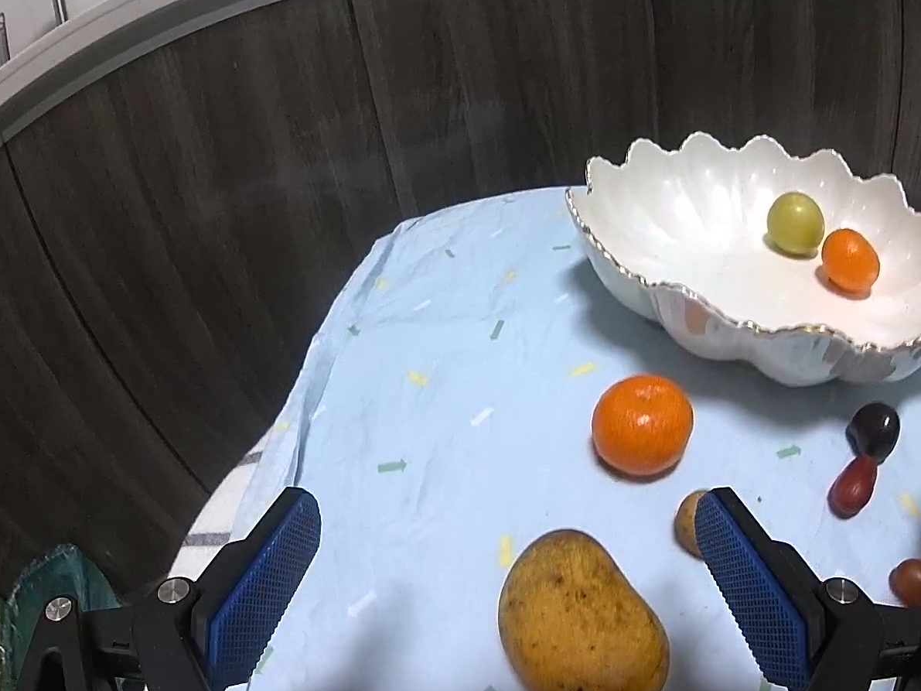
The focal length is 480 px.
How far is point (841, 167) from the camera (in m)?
0.308
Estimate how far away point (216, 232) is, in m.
0.422
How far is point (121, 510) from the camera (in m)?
0.480
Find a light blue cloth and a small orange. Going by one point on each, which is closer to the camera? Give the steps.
Light blue cloth: pixel (467, 354), depth ~ 28.2 cm
Small orange: pixel (643, 417), depth ~ 19.1 cm
Comparison: 19.1 < 28.2
Answer: small orange
